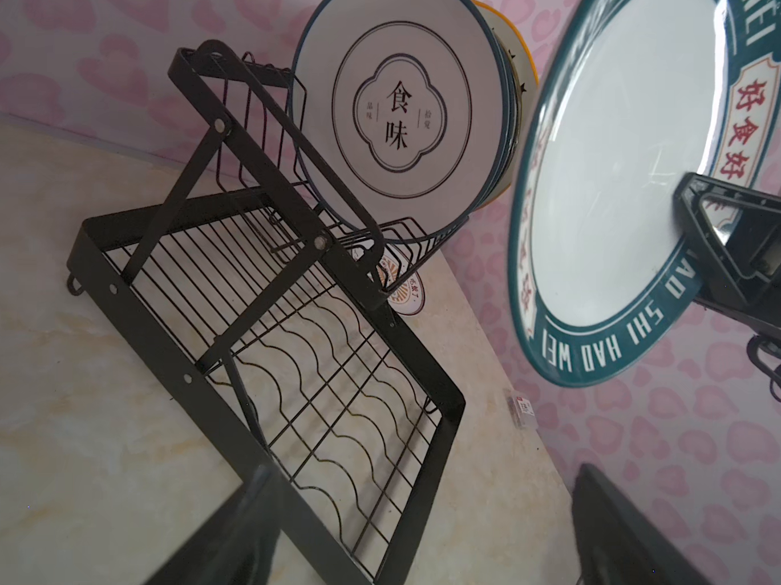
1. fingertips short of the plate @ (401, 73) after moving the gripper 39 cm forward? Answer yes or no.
no
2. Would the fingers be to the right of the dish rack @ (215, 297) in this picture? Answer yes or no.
yes
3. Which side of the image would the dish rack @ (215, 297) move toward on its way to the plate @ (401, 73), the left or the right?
right
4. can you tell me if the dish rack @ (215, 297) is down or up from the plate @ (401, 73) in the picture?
down
